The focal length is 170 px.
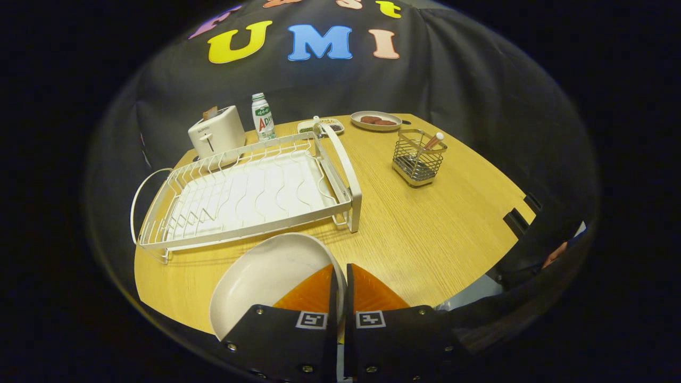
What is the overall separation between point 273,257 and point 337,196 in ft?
0.48

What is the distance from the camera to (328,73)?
2.044 ft

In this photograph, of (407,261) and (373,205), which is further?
(373,205)

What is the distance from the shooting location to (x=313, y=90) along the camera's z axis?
669mm

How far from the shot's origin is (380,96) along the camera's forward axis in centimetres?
78.8

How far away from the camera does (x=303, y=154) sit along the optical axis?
1.326ft

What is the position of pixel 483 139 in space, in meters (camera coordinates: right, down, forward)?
(0.771, -0.377, 0.687)

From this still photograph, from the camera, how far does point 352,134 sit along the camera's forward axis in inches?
20.23

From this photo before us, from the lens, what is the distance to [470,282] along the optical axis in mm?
177

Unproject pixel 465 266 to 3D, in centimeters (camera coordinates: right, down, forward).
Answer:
(18.2, 11.8, 19.8)

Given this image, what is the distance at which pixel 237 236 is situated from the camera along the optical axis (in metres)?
0.19

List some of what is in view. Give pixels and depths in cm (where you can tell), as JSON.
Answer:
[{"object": "white toaster", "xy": [216, 134], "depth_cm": 31.3}, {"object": "spoon", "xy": [432, 141]}, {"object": "white plate", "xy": [265, 276]}, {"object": "small bottle", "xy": [263, 116], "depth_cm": 38.4}, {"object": "wire basket", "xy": [419, 158]}, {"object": "white dish rack", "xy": [250, 191], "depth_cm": 31.3}]

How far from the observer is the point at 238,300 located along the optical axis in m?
0.15

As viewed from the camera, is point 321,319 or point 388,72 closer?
point 321,319

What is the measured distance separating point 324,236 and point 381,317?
198 millimetres

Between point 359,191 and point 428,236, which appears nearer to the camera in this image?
point 359,191

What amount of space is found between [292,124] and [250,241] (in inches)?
21.11

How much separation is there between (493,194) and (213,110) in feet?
2.61
